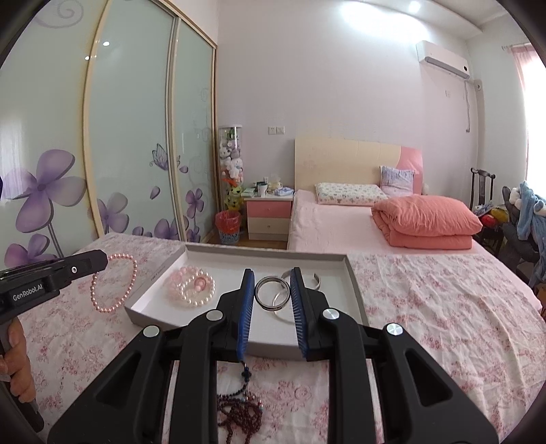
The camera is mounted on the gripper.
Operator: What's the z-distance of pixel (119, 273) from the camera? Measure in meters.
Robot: Approximately 0.352 m.
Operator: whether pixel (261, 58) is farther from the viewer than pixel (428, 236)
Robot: yep
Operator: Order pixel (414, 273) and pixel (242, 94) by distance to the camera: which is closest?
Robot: Pixel (414, 273) is the nearer one.
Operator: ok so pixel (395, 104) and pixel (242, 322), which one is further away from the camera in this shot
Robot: It would be pixel (395, 104).
